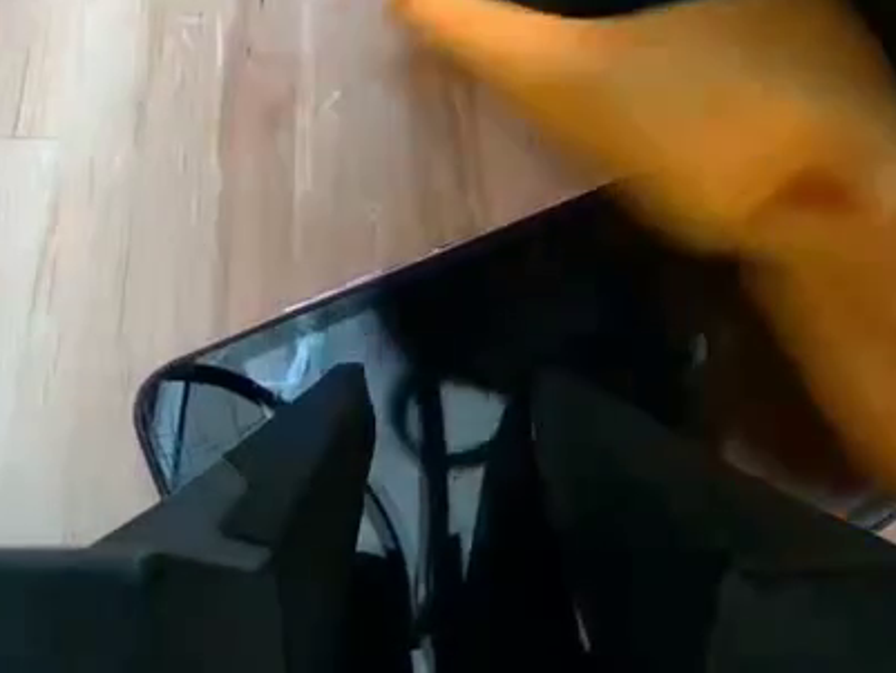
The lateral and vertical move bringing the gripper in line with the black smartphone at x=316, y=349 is 2.2cm to the left and 0.3cm up.
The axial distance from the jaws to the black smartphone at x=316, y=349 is 1.4cm.
